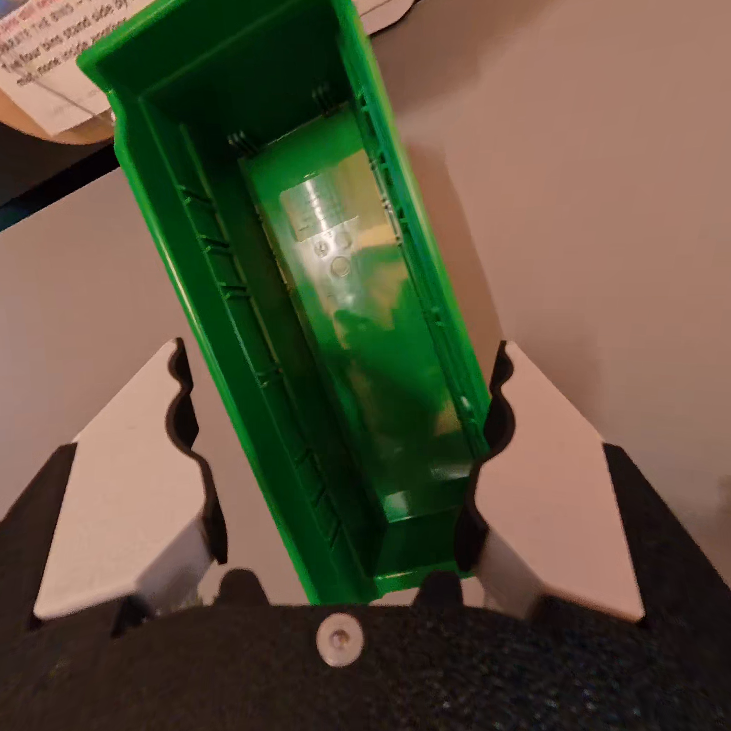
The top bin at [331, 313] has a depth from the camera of 0.251 metres.
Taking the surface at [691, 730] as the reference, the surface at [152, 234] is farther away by 0.107 metres.
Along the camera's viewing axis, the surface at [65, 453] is 0.079 metres out.
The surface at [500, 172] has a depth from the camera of 0.307 metres.
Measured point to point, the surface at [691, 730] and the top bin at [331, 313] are 0.226 metres apart.
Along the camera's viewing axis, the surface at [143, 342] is 0.374 metres out.
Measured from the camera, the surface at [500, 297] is 0.324 metres away.
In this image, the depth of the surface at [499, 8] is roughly 0.288 metres.
